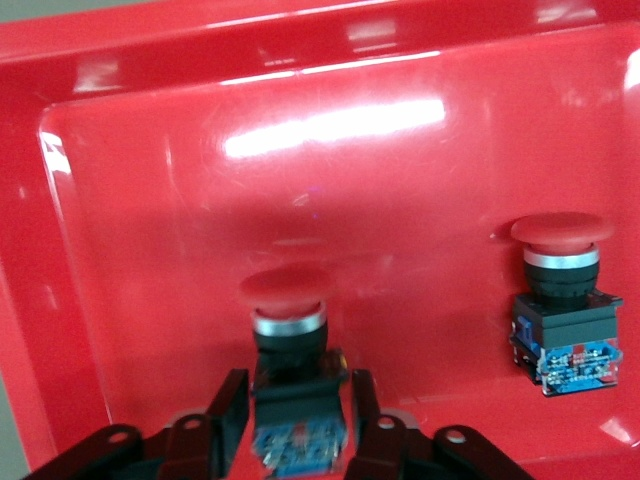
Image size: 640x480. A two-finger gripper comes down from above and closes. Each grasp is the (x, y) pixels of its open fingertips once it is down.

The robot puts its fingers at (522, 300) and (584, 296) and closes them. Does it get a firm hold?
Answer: No

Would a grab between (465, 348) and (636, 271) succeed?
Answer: Yes

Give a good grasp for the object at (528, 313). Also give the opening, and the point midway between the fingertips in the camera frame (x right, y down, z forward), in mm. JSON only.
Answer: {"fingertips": [[493, 304], [613, 292]], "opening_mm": 57, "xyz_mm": [110, 26, 184]}

